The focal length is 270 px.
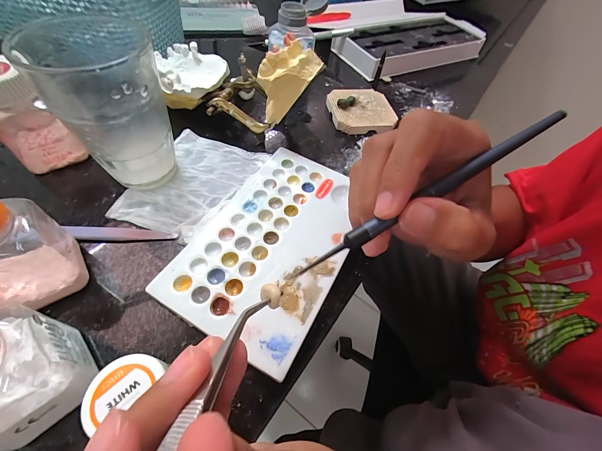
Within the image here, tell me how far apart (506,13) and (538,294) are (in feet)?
2.53

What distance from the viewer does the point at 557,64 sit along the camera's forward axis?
77.0 cm

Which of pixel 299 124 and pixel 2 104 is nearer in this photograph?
pixel 2 104

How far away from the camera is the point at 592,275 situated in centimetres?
21.2

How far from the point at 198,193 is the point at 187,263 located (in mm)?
67

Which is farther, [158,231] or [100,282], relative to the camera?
[158,231]

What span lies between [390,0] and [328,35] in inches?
8.74

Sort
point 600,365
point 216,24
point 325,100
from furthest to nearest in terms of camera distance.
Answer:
point 216,24, point 325,100, point 600,365

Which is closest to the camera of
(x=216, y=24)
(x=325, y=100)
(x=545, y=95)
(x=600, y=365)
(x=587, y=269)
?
(x=600, y=365)

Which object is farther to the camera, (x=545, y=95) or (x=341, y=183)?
(x=545, y=95)

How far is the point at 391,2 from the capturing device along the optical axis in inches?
18.63

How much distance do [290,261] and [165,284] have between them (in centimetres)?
7.6

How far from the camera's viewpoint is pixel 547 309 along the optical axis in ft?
0.81

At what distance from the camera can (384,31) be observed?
14.97 inches

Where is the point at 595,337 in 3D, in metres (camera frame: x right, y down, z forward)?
(0.190, 0.073, 0.176)

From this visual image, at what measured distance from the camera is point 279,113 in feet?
0.73

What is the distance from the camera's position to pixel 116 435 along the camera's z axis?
5.8 cm

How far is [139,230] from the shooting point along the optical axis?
0.620ft

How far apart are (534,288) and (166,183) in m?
0.35

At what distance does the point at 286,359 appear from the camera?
14.4 centimetres

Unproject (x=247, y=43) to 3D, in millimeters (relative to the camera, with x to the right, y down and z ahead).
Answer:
(-74, -250, 374)

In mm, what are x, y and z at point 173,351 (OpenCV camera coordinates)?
(-71, 70, 151)

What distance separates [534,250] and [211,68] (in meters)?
0.35
